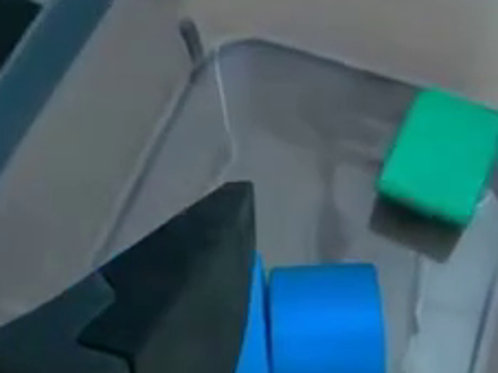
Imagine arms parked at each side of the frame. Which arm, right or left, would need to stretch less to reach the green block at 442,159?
right
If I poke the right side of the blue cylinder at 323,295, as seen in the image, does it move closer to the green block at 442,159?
no
